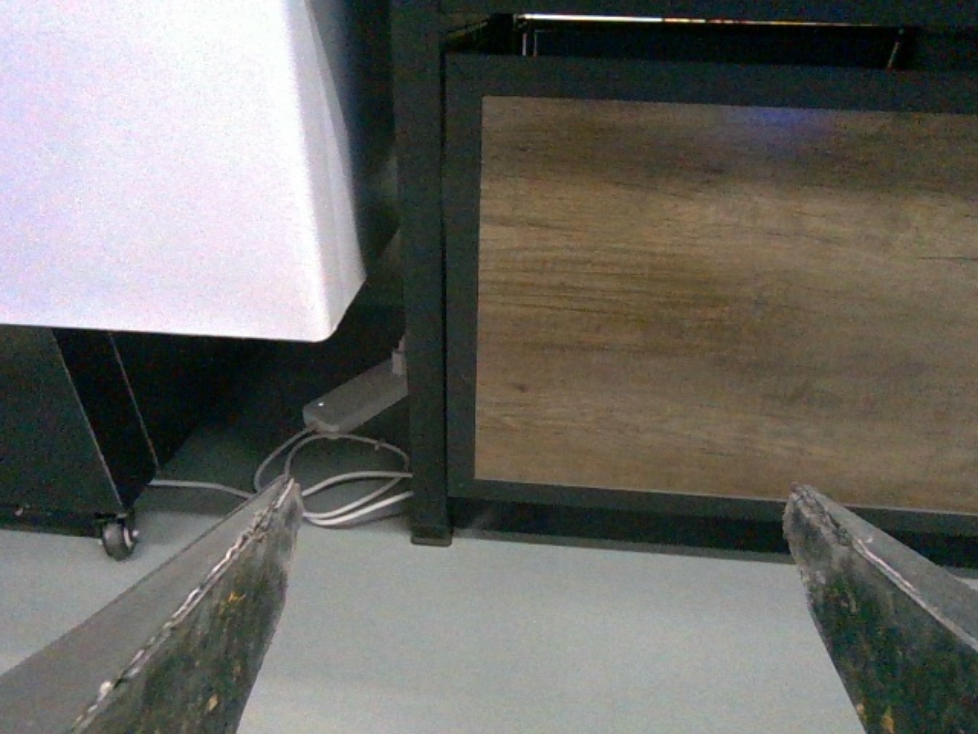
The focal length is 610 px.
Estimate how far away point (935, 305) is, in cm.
52.9
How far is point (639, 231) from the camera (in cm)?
51.9
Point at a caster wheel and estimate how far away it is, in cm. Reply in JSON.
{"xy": [116, 534], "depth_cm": 75.2}
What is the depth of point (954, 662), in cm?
6.8
